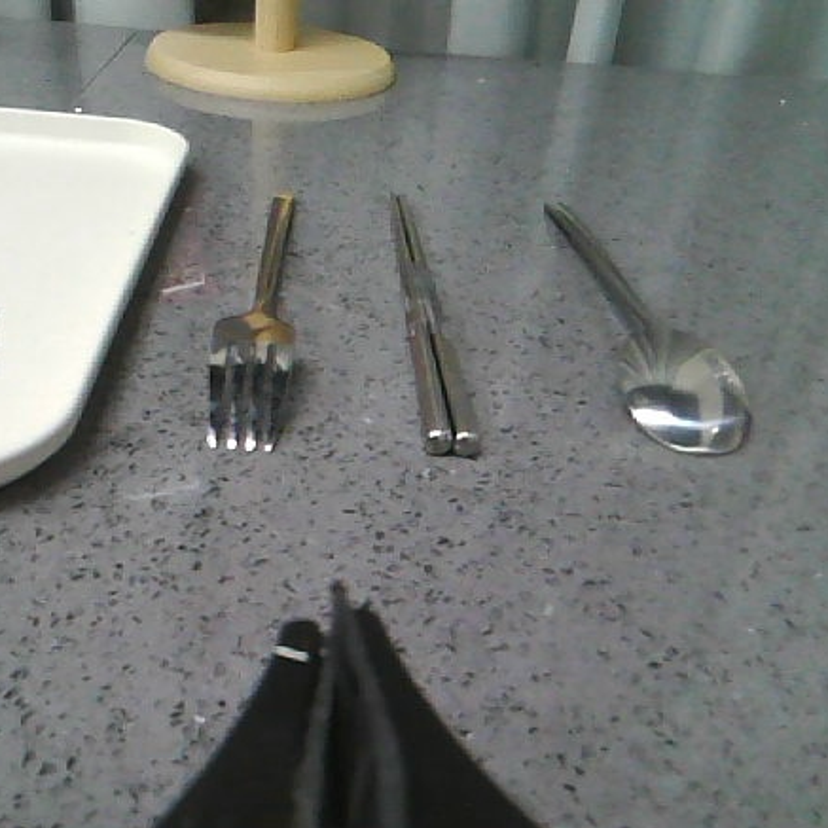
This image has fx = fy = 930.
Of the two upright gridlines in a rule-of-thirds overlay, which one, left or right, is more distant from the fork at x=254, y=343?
right
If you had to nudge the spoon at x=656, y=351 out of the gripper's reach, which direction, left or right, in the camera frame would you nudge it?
right
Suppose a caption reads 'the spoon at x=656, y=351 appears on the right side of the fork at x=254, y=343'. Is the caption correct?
yes
